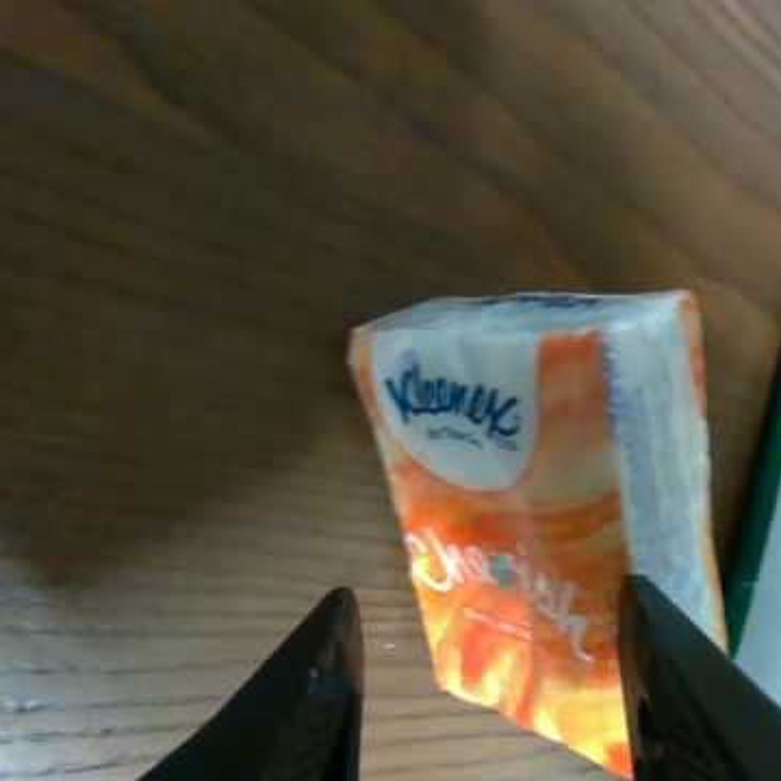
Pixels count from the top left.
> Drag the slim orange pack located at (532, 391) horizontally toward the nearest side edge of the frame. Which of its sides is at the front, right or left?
right
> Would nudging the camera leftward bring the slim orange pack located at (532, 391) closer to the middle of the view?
no
